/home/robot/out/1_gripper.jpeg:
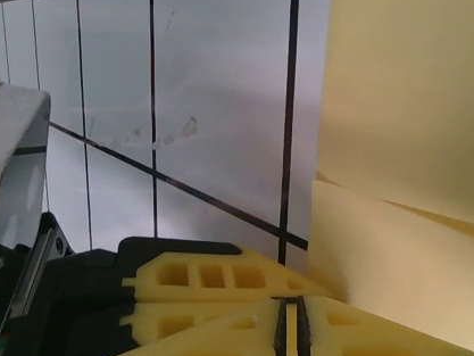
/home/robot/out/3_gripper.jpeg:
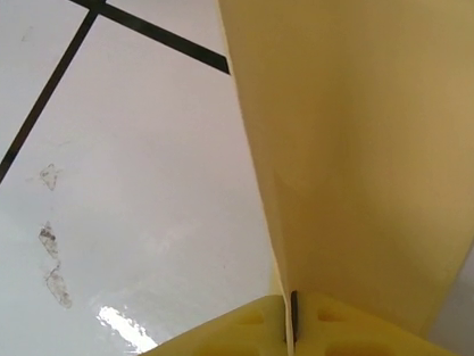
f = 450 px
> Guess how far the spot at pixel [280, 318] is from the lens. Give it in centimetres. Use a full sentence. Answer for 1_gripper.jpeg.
The distance between the camera and the spot at pixel [280, 318] comes out to 8.1cm.
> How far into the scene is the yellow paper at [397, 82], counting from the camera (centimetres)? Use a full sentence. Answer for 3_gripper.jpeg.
The range from the camera to the yellow paper at [397, 82] is 10.0cm.
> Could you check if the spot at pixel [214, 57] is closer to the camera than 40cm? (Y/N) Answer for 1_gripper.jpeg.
Y.
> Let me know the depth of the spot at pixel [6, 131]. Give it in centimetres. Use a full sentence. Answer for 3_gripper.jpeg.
The range from the camera to the spot at pixel [6, 131] is 14.2cm.
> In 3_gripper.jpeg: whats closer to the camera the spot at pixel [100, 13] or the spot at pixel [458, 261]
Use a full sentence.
Comparing how far the spot at pixel [100, 13] and the spot at pixel [458, 261] are from the camera, the nearer is the spot at pixel [458, 261].
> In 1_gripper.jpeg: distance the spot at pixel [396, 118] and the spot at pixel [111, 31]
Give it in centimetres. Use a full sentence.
A string stretched from the spot at pixel [396, 118] to the spot at pixel [111, 31] would measure 19.4cm.
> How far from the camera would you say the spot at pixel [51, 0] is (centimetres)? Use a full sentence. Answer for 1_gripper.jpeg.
Looking through the camera, the spot at pixel [51, 0] is about 33.3cm away.
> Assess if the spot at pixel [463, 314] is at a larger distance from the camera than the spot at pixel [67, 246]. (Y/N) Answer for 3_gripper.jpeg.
N.
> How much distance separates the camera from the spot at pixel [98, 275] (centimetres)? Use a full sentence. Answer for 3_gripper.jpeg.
The depth at the spot at pixel [98, 275] is 12.2cm.
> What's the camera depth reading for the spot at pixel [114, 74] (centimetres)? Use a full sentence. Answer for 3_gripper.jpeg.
The distance between the lens and the spot at pixel [114, 74] is 13.1cm.
